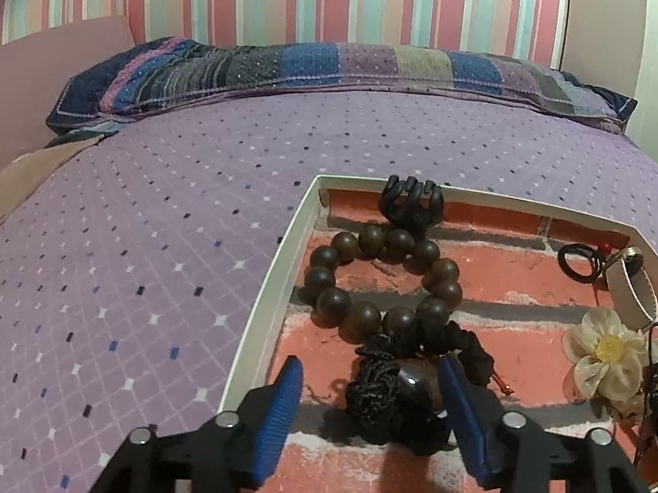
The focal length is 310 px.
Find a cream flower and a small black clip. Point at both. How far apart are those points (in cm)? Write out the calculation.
Cream flower: pixel (610, 355), depth ≈ 14.5 cm
Small black clip: pixel (408, 214), depth ≈ 21.7 cm
Difference in the image plane ≈ 15.3 cm
Depth difference = 21.7 - 14.5 = 7.2 cm
Straight-line distance = √(difference in the image plane² + depth difference²) = √(15.3² + 7.2²) = 16.9 cm
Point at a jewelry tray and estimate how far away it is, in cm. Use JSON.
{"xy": [336, 492], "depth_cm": 11.1}
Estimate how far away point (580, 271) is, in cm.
22.8
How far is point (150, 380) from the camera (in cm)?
14.0
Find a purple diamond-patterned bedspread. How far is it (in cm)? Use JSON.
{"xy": [108, 300], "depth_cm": 18.0}
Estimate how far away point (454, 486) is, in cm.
11.4
